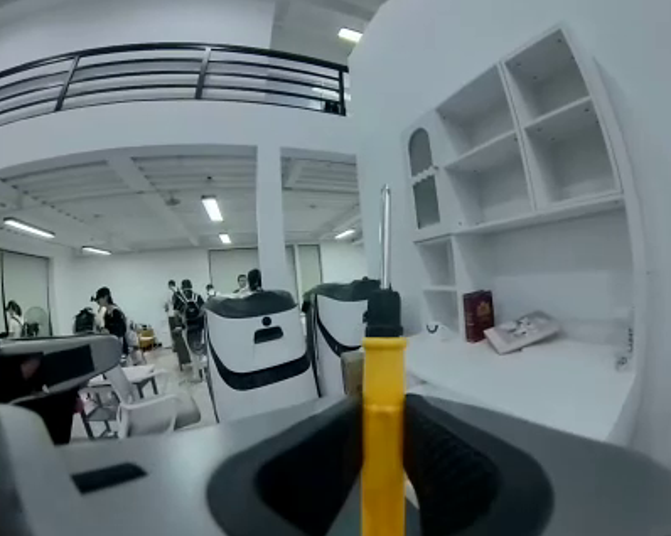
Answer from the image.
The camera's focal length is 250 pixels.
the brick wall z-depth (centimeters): Not visible.
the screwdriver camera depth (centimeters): 9.7
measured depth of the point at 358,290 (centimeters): 168.9
